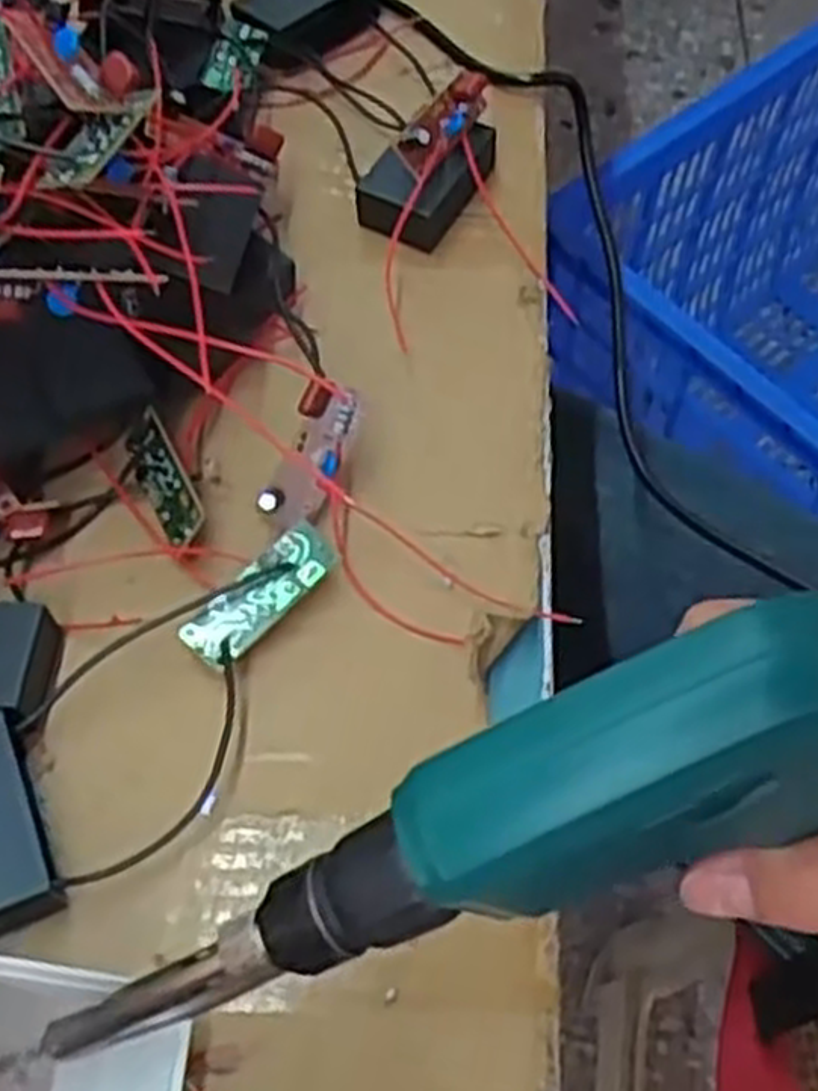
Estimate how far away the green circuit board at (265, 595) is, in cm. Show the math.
Opposite edges: (194, 656), (326, 538)
Real size ~ 4.7 cm
Size in the image = sqrt((326 - 194)**2 + (656 - 538)**2) = 177 px
Focal length ~ 1170 px
Distance from the camera = focal length * real size / size in the image = 1170 * 4.7 / 177 = 31.1 cm
